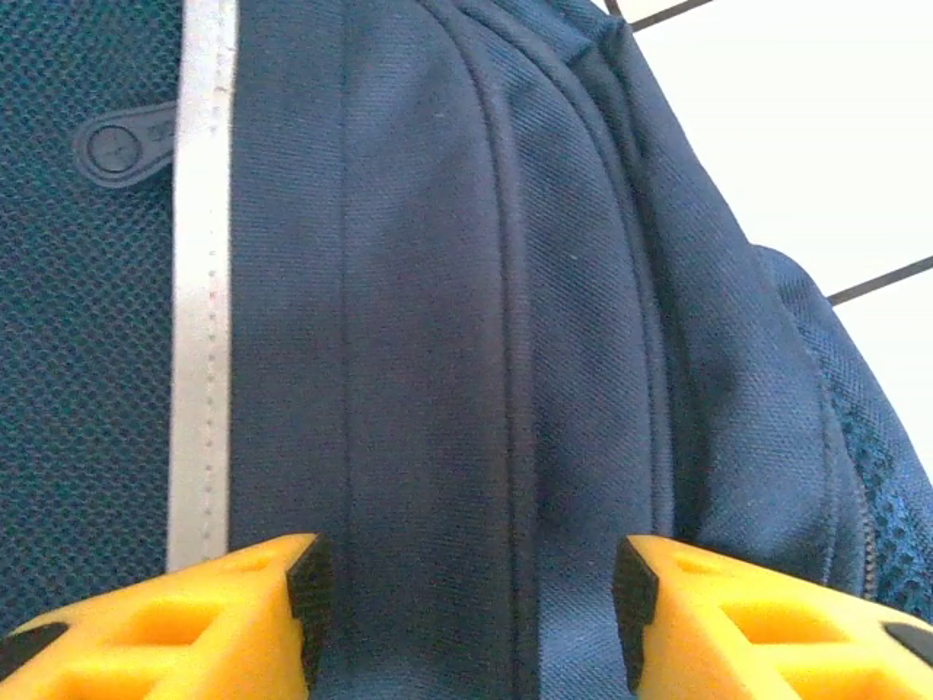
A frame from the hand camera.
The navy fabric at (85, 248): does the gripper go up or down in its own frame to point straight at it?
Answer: up
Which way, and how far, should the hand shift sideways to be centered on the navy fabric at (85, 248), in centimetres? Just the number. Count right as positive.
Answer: -7.0
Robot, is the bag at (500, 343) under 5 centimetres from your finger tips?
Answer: yes
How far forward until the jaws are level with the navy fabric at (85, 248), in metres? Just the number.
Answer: 0.031
